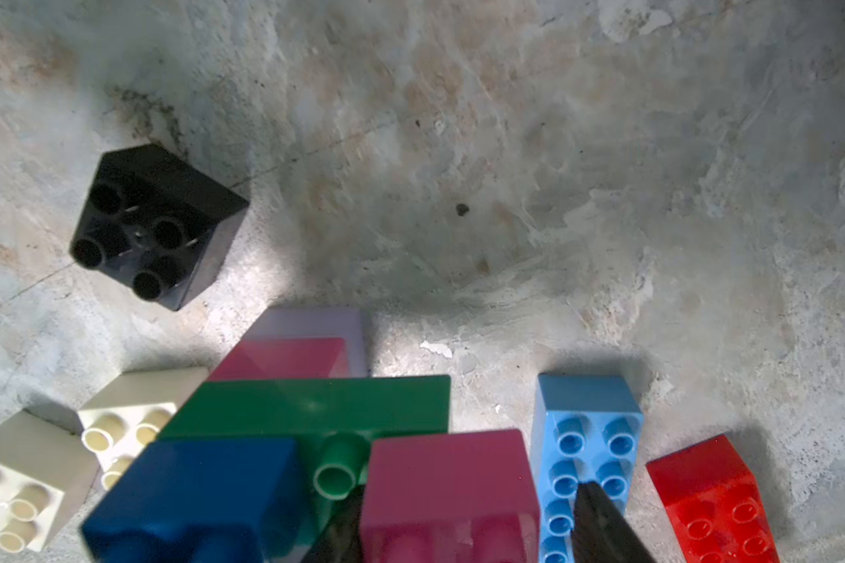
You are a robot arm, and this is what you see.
Distance-wise, which is closer to the fingertips: the pink square located at 449,498 or the dark blue square located at 194,498?
Answer: The pink square
Looking at the wrist camera feed, what's the up/down separation between the green oblong brick located at 302,412 and the gripper's pointing line? Measure in millimetres.
Answer: 14 mm up
Determine the left-right offset of the green oblong brick located at 302,412 from the fingertips. Measure in millimetres.
Answer: 38 mm left
How much farther forward along the gripper's axis is the green oblong brick located at 302,412 than the fingertips? Measure in millimetres.
Answer: Around 11 mm
